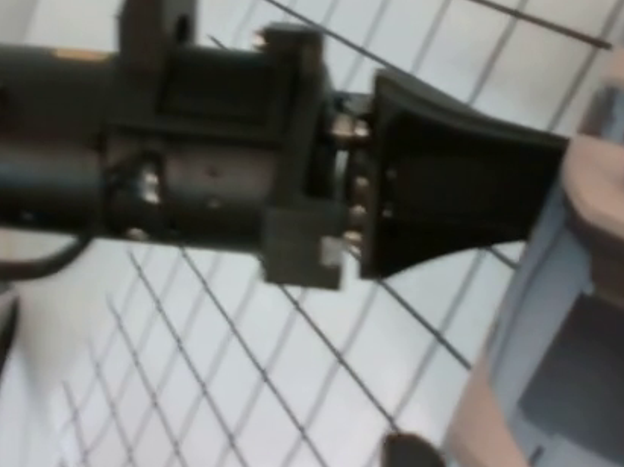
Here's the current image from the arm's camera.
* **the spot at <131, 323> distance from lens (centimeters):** 60.0
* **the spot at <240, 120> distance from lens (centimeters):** 24.4
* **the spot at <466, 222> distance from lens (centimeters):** 26.2
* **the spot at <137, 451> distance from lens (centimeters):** 54.4
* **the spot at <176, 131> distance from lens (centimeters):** 24.2
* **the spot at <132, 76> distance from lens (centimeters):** 24.6
